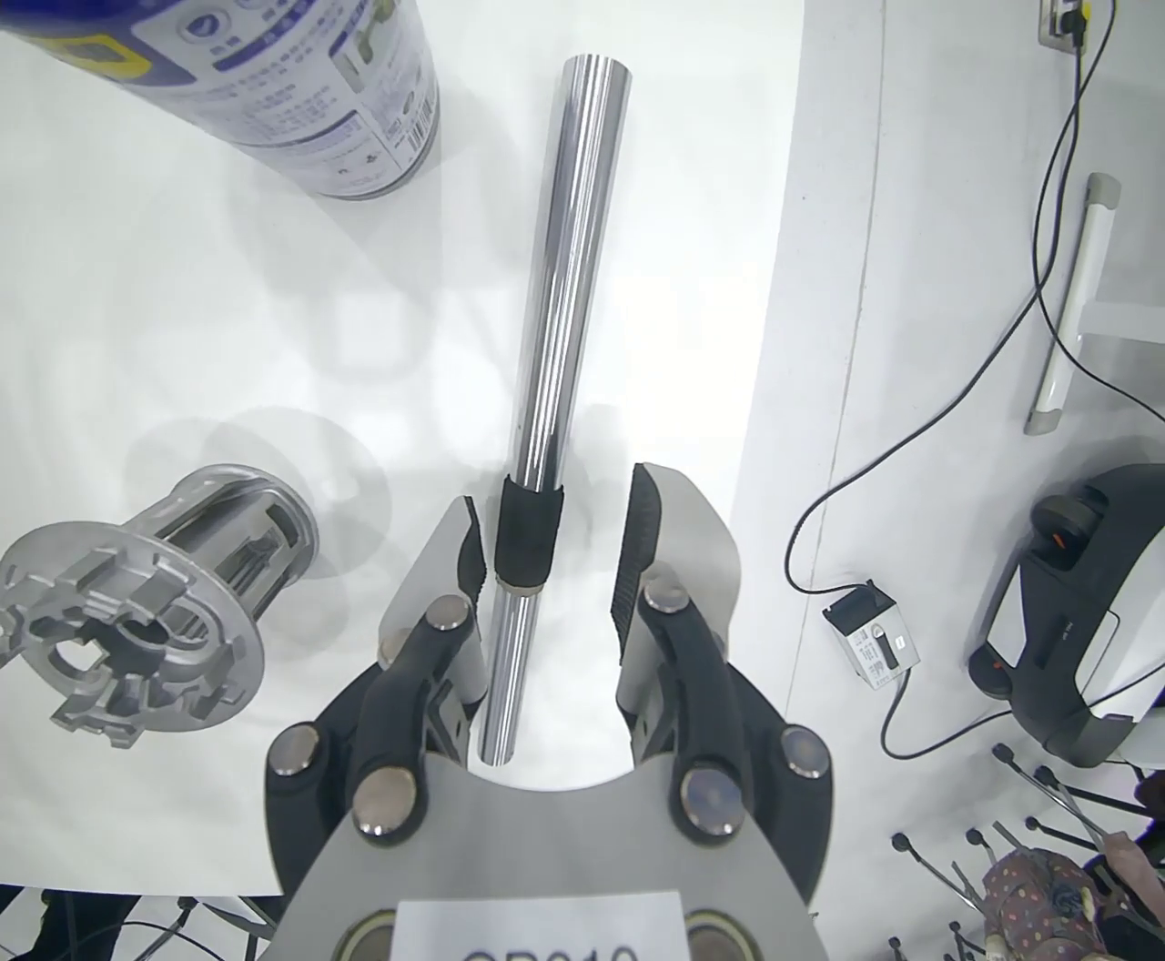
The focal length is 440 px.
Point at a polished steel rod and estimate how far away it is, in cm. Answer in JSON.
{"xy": [569, 272], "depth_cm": 11.5}
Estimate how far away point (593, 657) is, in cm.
18.1
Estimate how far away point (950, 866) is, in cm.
146.7
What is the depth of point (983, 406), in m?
0.807
